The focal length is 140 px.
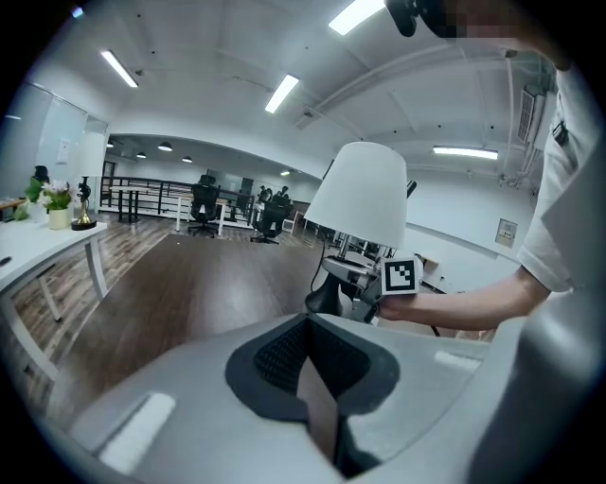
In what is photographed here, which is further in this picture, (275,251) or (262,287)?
(275,251)

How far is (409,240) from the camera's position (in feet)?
11.352

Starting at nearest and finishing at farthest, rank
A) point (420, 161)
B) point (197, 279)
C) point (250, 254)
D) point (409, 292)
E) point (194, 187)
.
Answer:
point (409, 292)
point (197, 279)
point (250, 254)
point (194, 187)
point (420, 161)

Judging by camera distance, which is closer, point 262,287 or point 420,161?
point 262,287

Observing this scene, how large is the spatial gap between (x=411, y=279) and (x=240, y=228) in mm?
4210

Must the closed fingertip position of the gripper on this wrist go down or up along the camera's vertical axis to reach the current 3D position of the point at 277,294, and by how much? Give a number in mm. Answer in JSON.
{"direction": "down", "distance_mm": 77}

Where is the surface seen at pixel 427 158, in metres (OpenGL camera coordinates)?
(3.130, 2.185, -2.641)

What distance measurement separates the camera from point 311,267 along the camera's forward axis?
22.75 inches

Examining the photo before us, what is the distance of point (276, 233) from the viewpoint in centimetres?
272.9

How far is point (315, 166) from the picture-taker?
14.143 ft

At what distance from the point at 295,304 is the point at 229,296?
15.6cm

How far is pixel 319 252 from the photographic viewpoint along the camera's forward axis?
839 millimetres

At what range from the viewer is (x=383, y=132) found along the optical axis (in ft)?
8.864

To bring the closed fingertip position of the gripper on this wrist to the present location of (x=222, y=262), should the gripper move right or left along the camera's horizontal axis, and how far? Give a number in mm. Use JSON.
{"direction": "left", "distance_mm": 273}

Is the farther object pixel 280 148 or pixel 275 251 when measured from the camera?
pixel 280 148

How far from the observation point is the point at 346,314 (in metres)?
0.336

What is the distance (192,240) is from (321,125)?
4.289 m

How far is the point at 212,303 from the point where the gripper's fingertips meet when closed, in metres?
0.251

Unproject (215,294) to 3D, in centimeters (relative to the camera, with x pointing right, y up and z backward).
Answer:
(-19.8, -11.3, -28.0)

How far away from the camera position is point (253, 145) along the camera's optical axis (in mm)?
3295

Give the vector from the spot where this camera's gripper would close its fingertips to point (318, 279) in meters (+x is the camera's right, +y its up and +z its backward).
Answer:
(0.042, -0.072, -0.385)

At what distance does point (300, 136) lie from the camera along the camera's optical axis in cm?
373.4

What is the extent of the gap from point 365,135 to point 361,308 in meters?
4.433

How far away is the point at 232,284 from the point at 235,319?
121mm

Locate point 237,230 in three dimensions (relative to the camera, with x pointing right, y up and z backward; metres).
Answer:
(-1.761, 0.361, -3.543)

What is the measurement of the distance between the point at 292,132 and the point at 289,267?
4.562m

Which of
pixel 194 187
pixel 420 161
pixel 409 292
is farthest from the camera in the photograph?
pixel 420 161
